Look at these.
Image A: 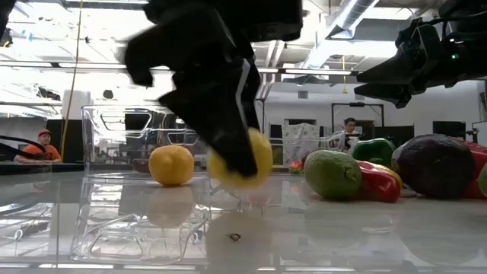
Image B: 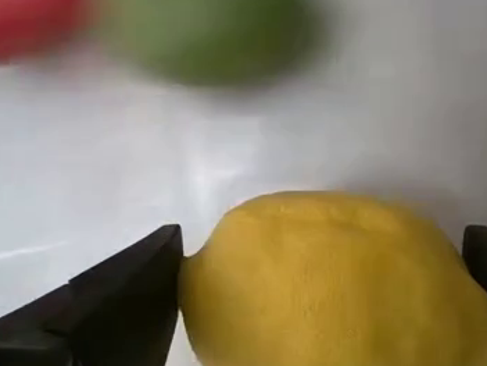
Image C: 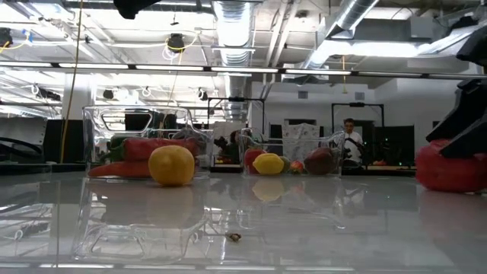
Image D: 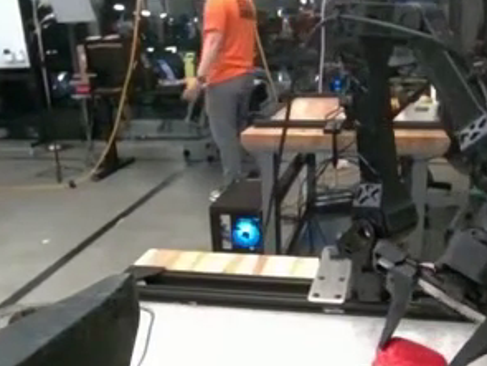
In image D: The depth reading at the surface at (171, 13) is 459 centimeters.
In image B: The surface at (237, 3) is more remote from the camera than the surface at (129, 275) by 3 centimeters.
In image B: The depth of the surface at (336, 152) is 14 centimeters.
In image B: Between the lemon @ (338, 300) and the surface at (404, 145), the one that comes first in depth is the lemon @ (338, 300).
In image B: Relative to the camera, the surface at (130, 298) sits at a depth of 8 centimeters.
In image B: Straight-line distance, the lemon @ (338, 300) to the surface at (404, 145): 7 centimeters.
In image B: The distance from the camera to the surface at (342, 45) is 14 centimeters.
